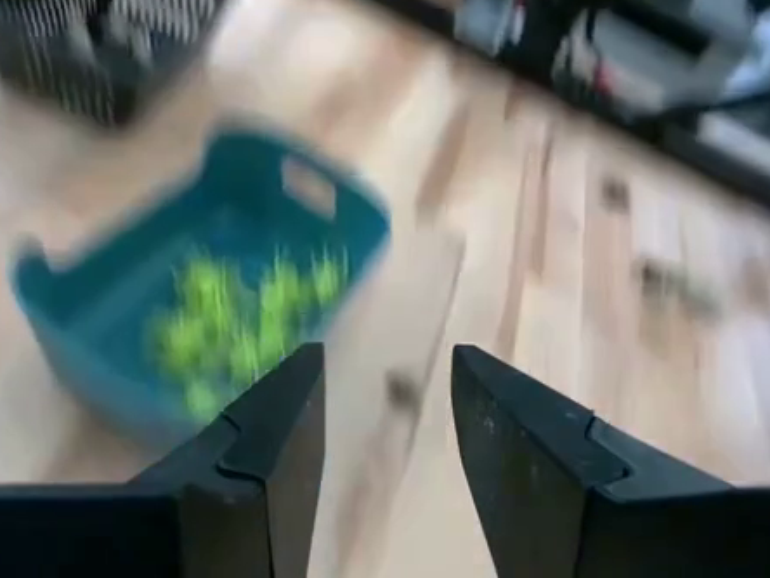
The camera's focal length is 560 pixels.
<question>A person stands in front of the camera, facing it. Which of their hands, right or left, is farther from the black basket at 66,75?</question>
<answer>left</answer>
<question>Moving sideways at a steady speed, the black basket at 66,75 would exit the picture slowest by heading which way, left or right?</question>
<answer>right</answer>
